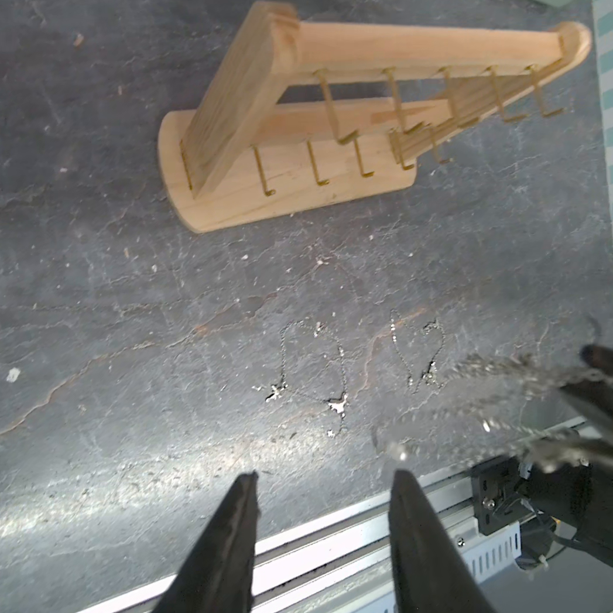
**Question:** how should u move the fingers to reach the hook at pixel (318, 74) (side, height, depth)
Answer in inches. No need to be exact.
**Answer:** 0 in left, then 3 in up, then 5 in forward

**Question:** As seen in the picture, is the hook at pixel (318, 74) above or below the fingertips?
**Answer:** above

